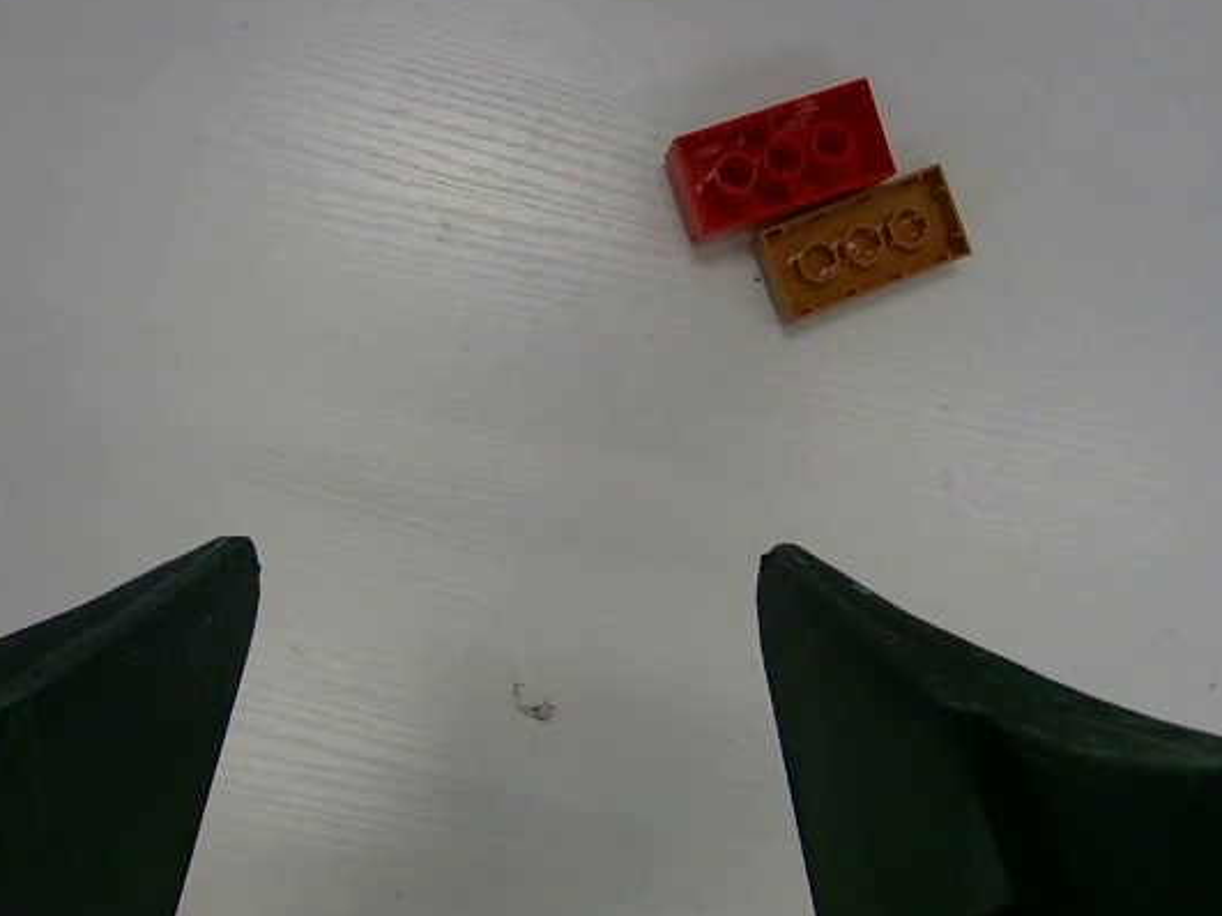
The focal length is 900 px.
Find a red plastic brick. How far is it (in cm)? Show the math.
Location: (755, 169)
Edge pixels: (677, 195), (883, 130)
Size in pixels = √((883 - 677)² + (195 - 130)²) = 216 px
Real size ≈ 6.6 cm
Depth = focal length × real size / size in pixels = 900 × 6.6 / 216 = 27.5 cm
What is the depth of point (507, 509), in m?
0.30
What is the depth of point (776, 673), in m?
0.14
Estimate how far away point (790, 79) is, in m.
0.29
